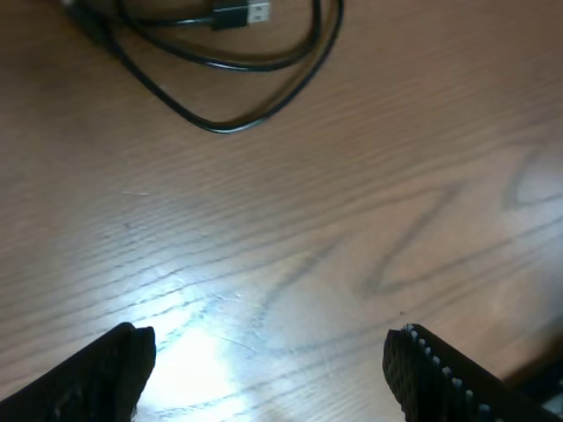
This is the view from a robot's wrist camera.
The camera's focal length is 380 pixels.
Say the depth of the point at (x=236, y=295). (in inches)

Looks like 10 in.

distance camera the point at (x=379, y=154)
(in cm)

Approximately 26 cm.

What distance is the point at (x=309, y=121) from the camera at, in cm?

24 cm or so.

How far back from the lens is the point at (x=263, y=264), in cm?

The point at (x=263, y=264) sits about 25 cm away.

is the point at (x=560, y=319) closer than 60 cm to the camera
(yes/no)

yes

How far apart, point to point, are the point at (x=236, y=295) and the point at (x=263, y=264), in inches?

Estimated: 1 in.

